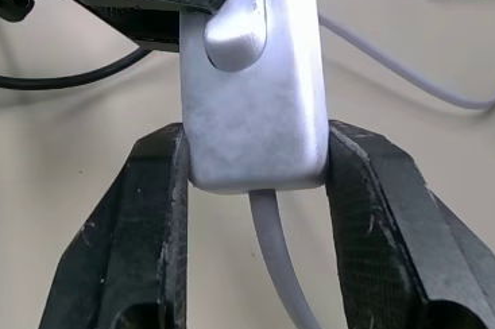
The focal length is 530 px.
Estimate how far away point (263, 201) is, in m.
0.095
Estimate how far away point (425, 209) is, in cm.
6.8
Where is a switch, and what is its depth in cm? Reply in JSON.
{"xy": [252, 78], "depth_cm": 9.2}
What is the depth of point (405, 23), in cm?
31.4
